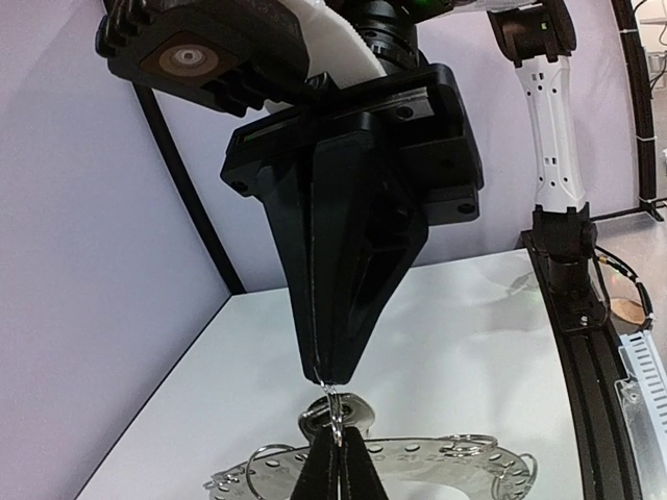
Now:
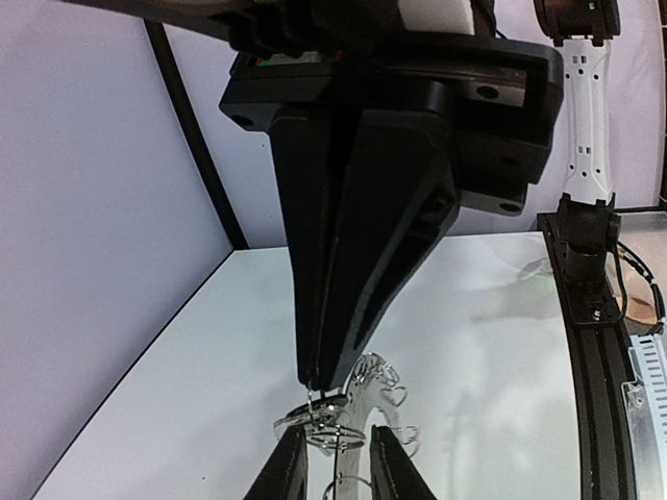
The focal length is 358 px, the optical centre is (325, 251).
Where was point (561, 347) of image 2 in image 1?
[552, 355]
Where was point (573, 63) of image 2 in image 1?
[533, 80]
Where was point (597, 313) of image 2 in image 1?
[584, 318]
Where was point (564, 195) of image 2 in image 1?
[537, 207]
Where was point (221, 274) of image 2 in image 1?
[222, 318]
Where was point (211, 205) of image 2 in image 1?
[208, 252]
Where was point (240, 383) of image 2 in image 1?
[246, 419]
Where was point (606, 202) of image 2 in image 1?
[576, 209]
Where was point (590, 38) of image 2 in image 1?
[545, 57]
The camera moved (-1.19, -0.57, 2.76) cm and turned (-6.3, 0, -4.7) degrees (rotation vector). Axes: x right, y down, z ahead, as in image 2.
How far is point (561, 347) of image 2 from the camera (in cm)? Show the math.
Match in image 1: (552, 355)
Lens distortion: too large to triangulate
Depth by eye ≈ 36.5 cm
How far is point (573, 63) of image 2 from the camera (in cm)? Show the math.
Match in image 1: (533, 80)
Lens distortion: too large to triangulate
Depth by eye ≈ 28.2 cm
